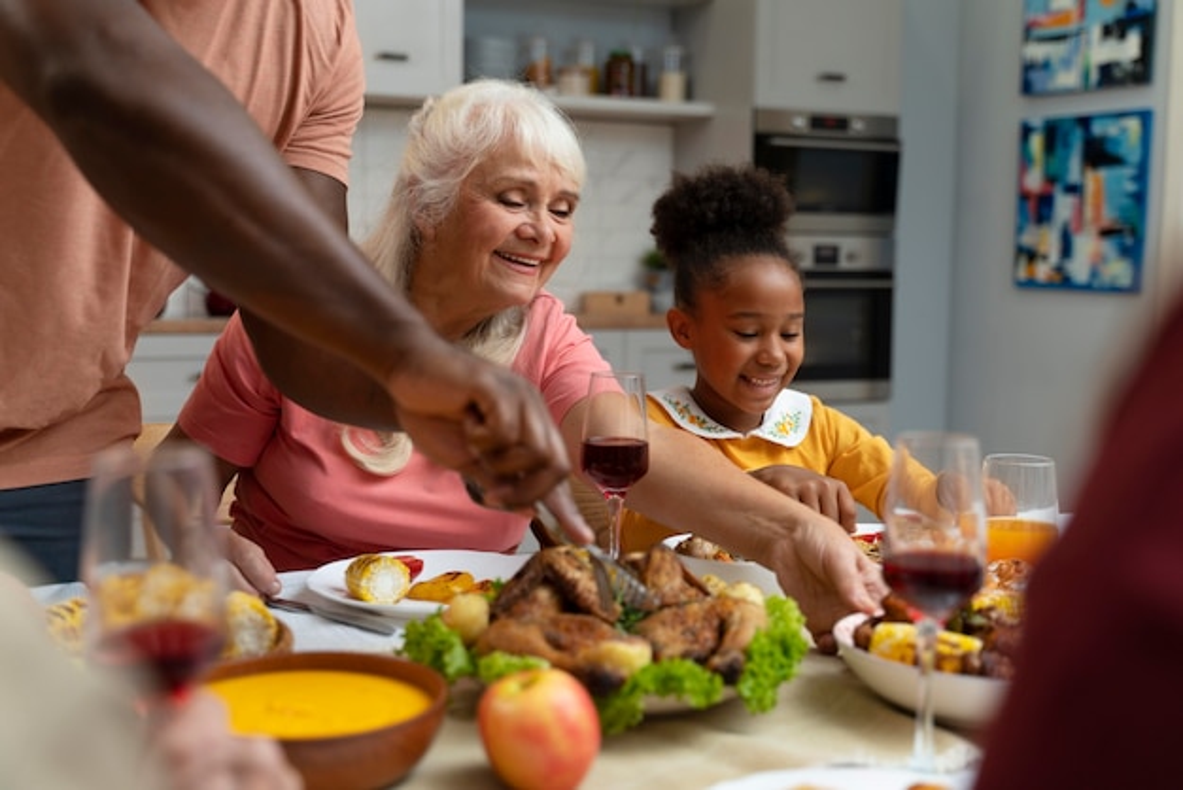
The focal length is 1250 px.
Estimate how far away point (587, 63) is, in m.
4.62
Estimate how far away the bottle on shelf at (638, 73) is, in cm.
473.0
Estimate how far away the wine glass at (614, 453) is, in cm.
141.0
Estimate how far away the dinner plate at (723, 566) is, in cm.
139.6
